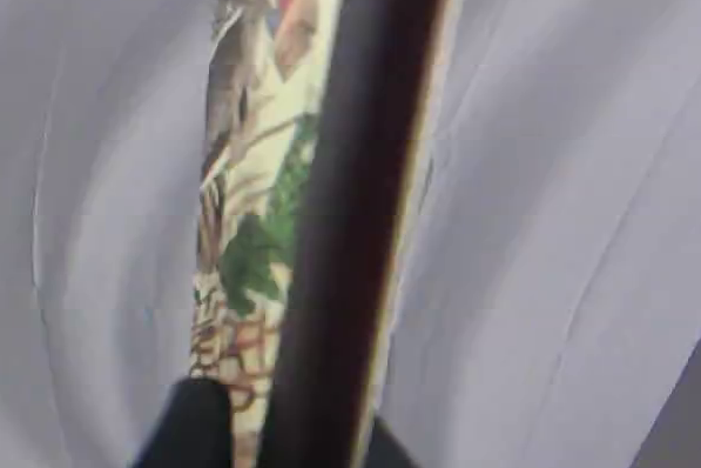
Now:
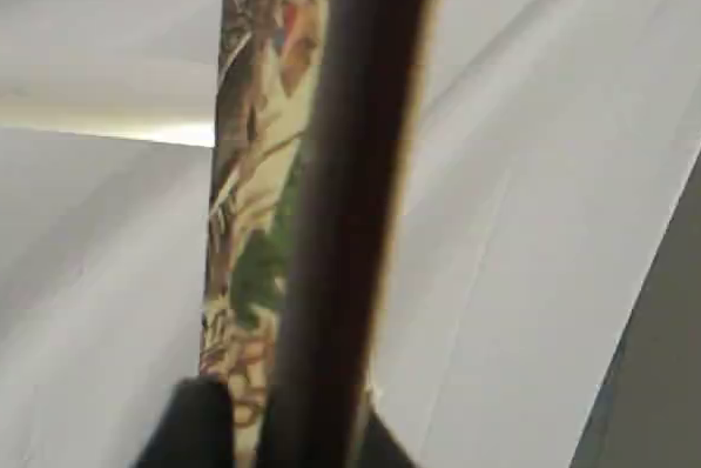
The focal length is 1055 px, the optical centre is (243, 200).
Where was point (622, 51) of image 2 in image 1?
out of view
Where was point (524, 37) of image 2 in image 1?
out of view
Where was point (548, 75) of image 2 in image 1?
out of view
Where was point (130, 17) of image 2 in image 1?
out of view
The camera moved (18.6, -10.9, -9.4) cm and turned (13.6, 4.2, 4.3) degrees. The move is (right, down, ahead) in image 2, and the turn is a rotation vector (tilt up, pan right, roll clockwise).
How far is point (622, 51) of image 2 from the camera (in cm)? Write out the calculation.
Same point in image 1: out of view, so can't triangulate
Depth ≈ 125.1 cm
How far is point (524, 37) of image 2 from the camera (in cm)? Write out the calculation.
Same point in image 1: out of view, so can't triangulate
Depth ≈ 121.9 cm
